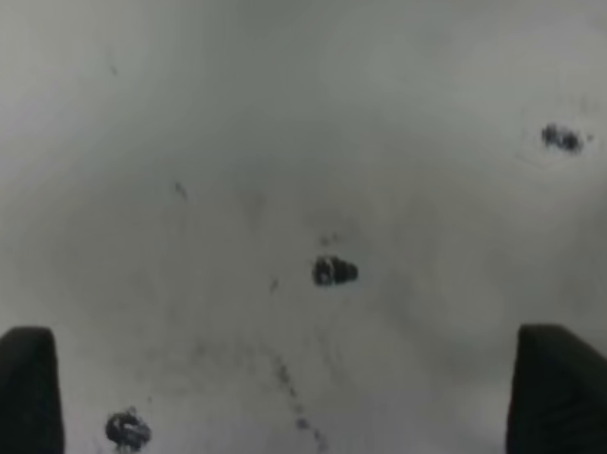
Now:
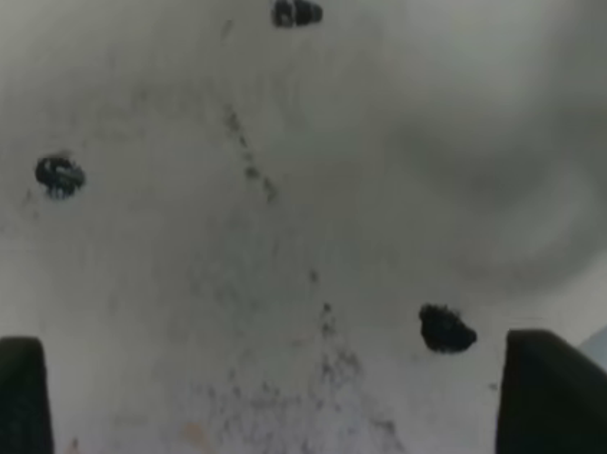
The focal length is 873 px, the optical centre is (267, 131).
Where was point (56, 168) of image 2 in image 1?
[124, 425]
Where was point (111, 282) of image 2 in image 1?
out of view
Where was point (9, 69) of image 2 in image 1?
[82, 331]
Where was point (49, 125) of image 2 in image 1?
[117, 383]
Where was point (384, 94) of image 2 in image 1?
[418, 344]
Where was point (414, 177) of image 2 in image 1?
[452, 423]
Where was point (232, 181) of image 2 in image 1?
[284, 432]
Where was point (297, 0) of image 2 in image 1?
[334, 260]
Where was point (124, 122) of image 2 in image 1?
[184, 378]
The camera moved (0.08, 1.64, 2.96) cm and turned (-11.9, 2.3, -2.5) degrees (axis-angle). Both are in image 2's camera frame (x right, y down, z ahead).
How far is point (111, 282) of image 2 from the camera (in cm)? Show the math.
In image 1: out of view, so can't triangulate
Depth by eye ≈ 19.7 cm
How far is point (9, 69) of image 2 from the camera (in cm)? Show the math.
In image 1: (82, 331)
Lens distortion: small
Corrected for the turn = (82, 331) rotated by (11.9, -2.3, 2.5) degrees = (45, 138)
Shift in y = 138 − 69 = 69 px
Pixels from centre = 138 − 131 = 7 px
Depth = (focal length × move down − pixels from centre × move ahead) ÷ shift = (873 × 1.64 − 7 × 2.96) ÷ 69 = (1431.72 − 20.72) ÷ 69 = 1411 ÷ 69 = 20.4 cm
